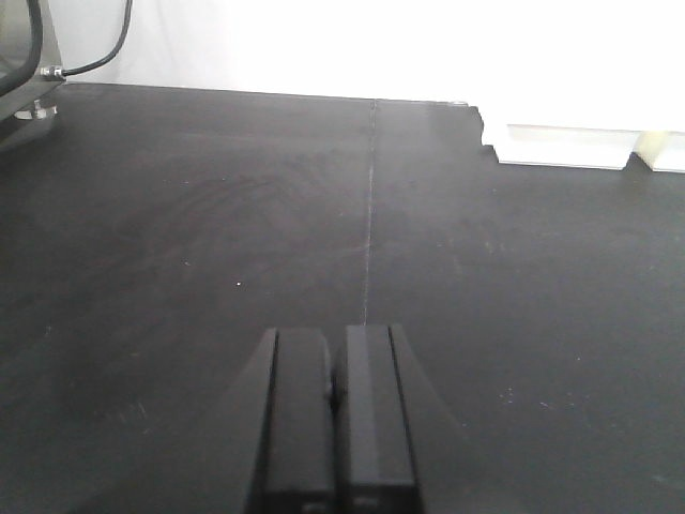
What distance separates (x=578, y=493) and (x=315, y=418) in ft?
0.756

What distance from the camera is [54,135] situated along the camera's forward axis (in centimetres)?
61.6

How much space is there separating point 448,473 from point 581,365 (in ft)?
0.974

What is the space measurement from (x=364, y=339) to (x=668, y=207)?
0.514 metres

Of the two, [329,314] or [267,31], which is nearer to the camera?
[329,314]

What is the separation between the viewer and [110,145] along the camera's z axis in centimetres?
59.9

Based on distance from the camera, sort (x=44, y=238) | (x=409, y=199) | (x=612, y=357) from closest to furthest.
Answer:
1. (x=612, y=357)
2. (x=44, y=238)
3. (x=409, y=199)

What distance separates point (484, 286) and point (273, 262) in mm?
159

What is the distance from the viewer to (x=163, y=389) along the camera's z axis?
0.305 m

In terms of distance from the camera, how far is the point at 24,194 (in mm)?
497

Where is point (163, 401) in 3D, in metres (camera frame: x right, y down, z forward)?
(-0.094, 0.093, 0.298)

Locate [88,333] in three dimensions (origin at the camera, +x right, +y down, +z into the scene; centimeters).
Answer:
(-15.5, 6.4, 34.2)

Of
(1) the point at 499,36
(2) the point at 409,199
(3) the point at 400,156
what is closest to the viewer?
(2) the point at 409,199

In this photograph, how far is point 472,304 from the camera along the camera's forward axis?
0.374 m

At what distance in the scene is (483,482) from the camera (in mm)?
68

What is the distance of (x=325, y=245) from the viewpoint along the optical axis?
0.432 meters

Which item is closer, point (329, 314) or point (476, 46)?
point (329, 314)

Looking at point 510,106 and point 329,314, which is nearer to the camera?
point 329,314

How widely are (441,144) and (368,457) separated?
1.882ft

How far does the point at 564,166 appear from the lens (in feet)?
1.868

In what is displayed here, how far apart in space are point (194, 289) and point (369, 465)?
32.5cm

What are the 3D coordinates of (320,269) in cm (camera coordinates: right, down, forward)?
(-0.8, 2.7, 40.6)

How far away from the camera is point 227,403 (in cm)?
8.7
